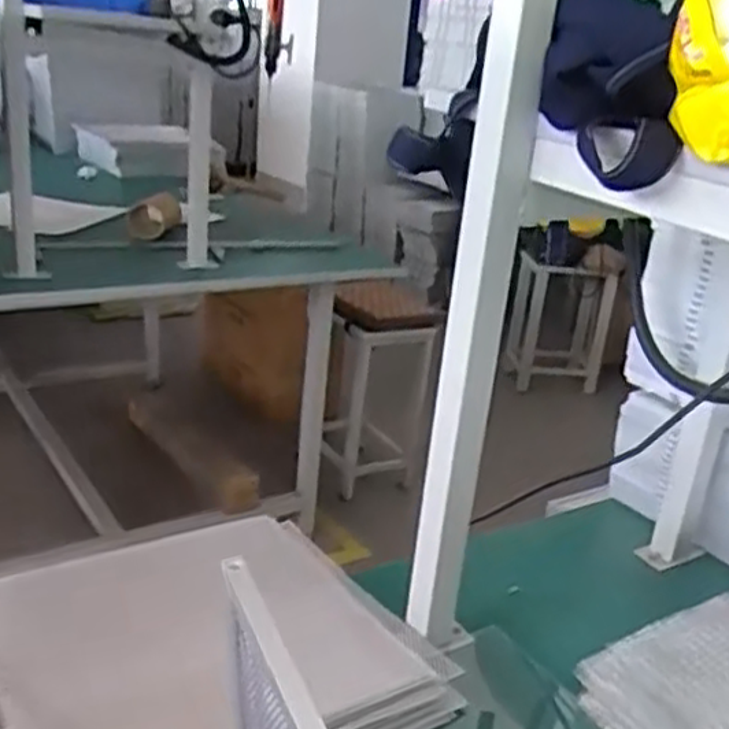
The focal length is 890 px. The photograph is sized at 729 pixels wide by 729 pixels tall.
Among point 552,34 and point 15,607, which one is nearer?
point 552,34

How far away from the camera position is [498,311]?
25.69 inches

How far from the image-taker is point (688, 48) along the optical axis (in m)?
0.463

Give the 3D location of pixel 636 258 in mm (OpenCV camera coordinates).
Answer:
(291, -113, 939)

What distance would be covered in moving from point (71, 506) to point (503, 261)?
1927 mm

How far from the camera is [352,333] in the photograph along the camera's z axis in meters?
2.205

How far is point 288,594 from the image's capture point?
2.635ft

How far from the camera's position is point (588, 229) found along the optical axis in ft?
8.616

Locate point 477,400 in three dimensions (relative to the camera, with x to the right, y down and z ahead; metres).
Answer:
(0.088, 0.028, 0.687)

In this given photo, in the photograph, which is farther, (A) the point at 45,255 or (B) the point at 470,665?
(A) the point at 45,255

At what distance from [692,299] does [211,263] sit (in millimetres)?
1091

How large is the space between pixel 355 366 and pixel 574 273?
34.91 inches

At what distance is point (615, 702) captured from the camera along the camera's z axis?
26.33 inches

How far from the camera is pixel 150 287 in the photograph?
5.387 ft

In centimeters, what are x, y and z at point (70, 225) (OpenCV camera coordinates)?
(-62.9, -29.7, 196.5)

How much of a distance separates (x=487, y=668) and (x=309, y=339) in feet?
4.141

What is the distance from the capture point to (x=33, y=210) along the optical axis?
206.9 cm

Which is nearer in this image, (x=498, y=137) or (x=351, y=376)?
(x=498, y=137)

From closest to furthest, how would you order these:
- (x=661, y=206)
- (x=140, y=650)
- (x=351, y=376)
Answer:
(x=661, y=206)
(x=140, y=650)
(x=351, y=376)

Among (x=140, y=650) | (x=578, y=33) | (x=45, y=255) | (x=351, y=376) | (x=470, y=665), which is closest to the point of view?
(x=578, y=33)

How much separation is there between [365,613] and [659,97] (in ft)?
1.619

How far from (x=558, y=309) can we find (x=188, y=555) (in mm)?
2219

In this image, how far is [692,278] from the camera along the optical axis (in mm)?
900
